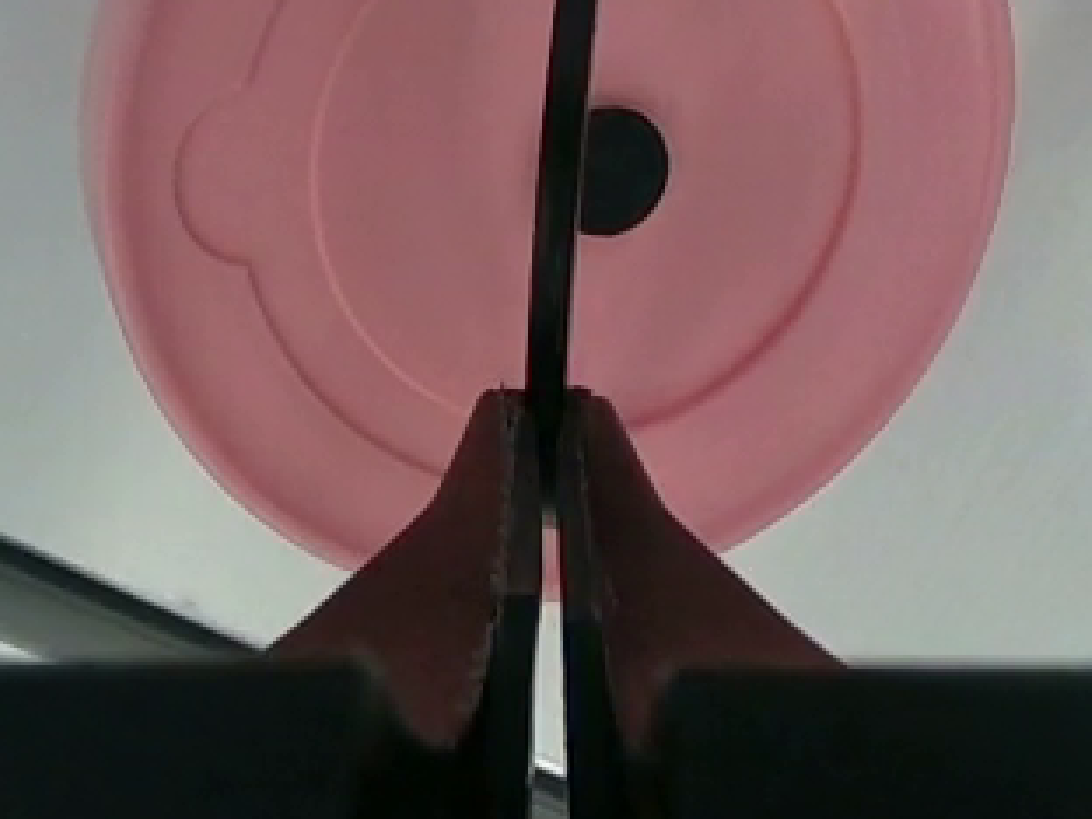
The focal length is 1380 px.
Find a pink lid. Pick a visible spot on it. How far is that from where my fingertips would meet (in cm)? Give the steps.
Where the fingertips would meet: at (550, 428), depth ≈ 14.9 cm
Pink lid: at (316, 78), depth ≈ 17.2 cm
Forward = object depth - fingertip depth = 17.2 - 14.9 = 2.3 cm
Right of the fingertips ≈ -3.0 cm
Down from the fingertips ≈ -4.1 cm
Distance = √(forward² + right² + down²) = √(2.3² + (-3.0)² + (-4.1)²) = 5.6 cm
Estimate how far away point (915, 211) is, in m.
0.184
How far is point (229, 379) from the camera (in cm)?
17.2
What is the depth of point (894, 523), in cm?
26.2
